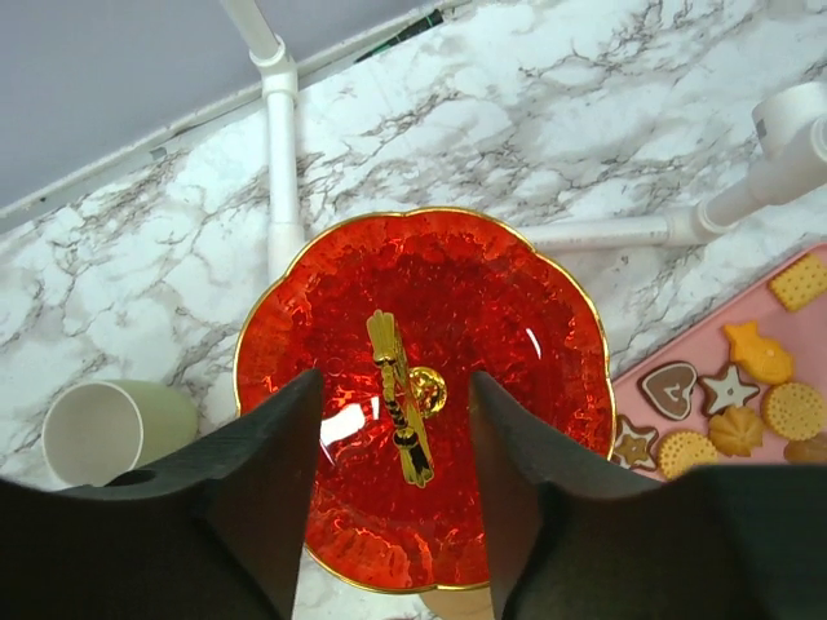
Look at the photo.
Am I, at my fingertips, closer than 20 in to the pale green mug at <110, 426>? yes
